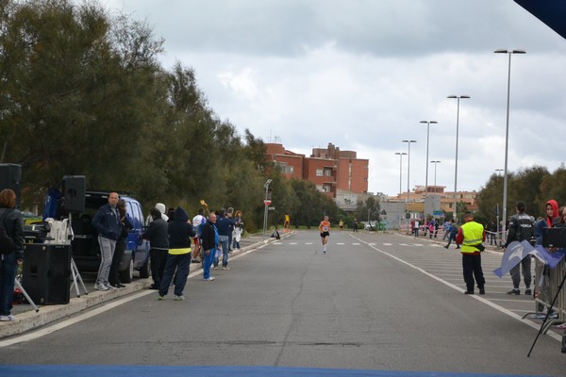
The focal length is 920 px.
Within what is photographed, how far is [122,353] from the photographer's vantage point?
10.6 meters

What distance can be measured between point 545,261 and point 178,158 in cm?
2823

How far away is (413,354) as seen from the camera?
10.8 meters

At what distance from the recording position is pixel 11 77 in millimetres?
24547

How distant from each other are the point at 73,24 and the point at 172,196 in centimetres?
1708

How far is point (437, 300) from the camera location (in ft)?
60.0

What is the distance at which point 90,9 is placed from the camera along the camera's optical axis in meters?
27.7

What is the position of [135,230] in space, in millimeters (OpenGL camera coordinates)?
(-3347, -952, -20969)

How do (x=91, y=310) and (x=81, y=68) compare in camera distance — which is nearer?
(x=91, y=310)

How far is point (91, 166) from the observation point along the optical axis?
1107 inches

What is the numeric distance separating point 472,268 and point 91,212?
28.5 feet

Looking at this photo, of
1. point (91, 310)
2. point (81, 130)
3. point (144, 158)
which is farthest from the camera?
point (144, 158)

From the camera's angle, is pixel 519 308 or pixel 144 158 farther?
pixel 144 158

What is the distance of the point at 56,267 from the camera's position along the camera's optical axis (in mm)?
14758

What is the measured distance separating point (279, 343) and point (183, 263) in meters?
6.55

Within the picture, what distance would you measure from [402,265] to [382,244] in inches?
1093

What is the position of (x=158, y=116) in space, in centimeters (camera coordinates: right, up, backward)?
(-443, 256, -3278)

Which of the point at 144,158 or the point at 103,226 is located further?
the point at 144,158

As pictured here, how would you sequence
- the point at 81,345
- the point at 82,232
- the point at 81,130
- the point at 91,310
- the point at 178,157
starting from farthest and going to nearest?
the point at 178,157, the point at 81,130, the point at 82,232, the point at 91,310, the point at 81,345

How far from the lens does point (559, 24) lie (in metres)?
10.7

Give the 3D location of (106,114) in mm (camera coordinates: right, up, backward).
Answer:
(-5185, 2171, -27109)

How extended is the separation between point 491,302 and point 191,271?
10.9 m

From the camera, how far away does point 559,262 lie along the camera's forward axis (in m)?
13.7
